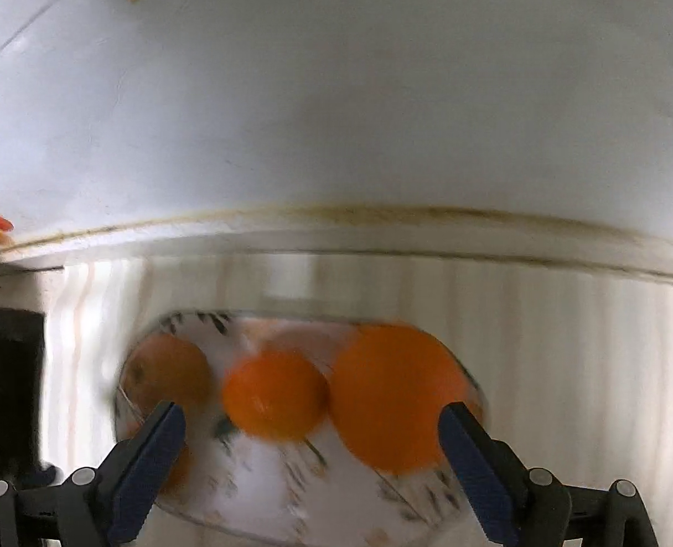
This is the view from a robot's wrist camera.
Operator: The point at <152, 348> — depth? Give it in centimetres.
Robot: 18.9 cm or so.
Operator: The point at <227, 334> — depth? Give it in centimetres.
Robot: 23.0 cm or so.
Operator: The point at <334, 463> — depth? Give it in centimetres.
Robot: 20.5 cm or so.
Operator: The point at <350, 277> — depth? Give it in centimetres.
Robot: 25.2 cm or so.
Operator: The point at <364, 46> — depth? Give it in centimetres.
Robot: 10.2 cm or so.
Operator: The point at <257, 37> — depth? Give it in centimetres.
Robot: 9.7 cm or so.
